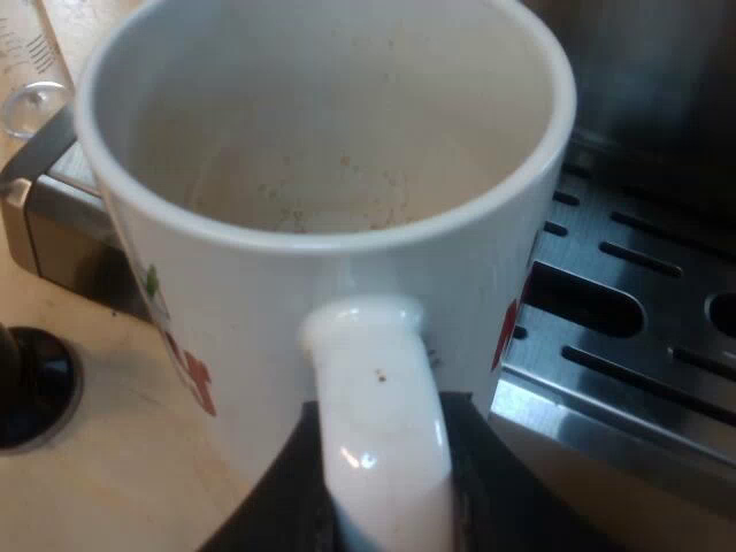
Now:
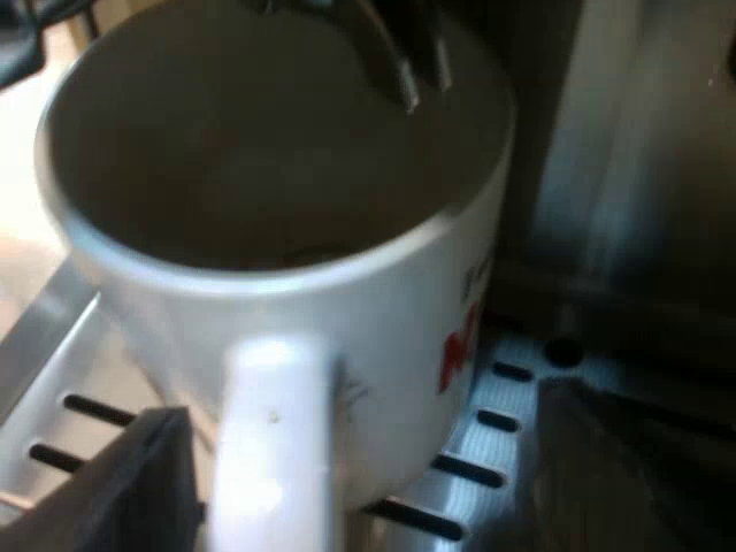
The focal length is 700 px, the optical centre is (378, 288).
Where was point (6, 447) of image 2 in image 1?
[80, 152]
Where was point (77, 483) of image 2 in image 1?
on the gripper
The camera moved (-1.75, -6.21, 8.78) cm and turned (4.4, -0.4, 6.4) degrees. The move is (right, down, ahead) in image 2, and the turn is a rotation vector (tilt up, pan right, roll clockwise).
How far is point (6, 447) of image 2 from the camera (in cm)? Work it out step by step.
In image 1: (80, 152)
Lens distortion: small
With the camera's turn undone = (80, 152) rotated by (-4.4, 0.4, -6.4) degrees = (79, 240)
Disparity in y = 240 - 447 = -207 px
Pixels from centre = 240 - 288 = -48 px
Depth = (focal length × move down - pixels from centre × move ahead) / disparity = (700 × (-6.21) - (-48) × 8.78) / (-207) = (-4347 - (-421.44)) / (-207) = -3925.56 / (-207) = 19.0 cm
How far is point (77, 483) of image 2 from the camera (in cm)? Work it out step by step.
In image 1: it moves with the camera, so can't triangulate
Depth by eye ≈ 8.8 cm
